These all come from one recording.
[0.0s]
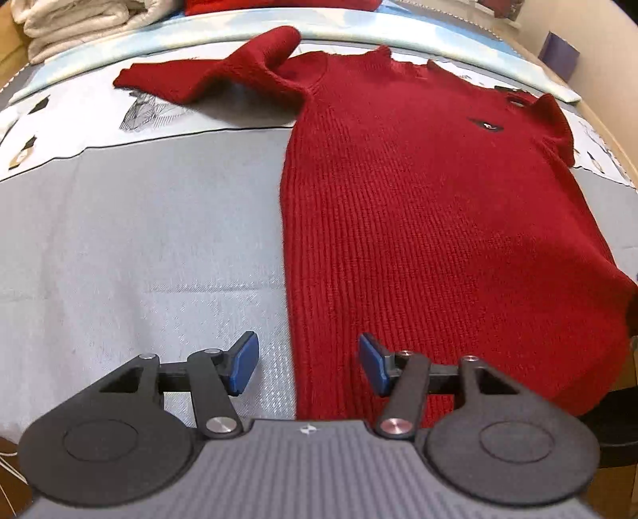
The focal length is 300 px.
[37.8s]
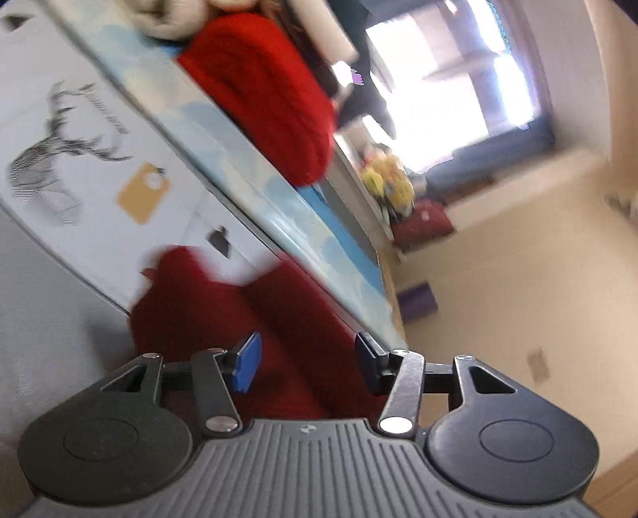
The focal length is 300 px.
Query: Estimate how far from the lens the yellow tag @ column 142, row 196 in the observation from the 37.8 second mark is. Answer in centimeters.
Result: 41.6 centimetres
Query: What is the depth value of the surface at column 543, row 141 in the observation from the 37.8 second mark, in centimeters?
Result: 177.6 centimetres
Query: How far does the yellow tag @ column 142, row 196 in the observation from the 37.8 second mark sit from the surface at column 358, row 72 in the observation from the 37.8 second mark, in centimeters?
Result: 79.5 centimetres
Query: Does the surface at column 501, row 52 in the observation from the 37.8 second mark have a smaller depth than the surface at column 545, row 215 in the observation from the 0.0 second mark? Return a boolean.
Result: False
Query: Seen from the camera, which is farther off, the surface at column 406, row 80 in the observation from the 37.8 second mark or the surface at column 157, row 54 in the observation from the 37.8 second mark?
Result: The surface at column 406, row 80 in the observation from the 37.8 second mark
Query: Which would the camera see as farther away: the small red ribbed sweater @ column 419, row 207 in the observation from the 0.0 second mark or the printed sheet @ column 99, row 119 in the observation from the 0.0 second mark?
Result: The printed sheet
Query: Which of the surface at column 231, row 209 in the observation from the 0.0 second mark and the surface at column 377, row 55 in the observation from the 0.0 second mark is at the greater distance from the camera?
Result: The surface at column 377, row 55 in the observation from the 0.0 second mark
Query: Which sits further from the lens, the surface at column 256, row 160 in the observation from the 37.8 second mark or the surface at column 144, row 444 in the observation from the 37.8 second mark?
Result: The surface at column 256, row 160 in the observation from the 37.8 second mark
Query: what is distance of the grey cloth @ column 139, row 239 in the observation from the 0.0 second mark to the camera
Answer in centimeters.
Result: 24.8 centimetres
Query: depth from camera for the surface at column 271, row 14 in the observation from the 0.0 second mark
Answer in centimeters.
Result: 58.3 centimetres
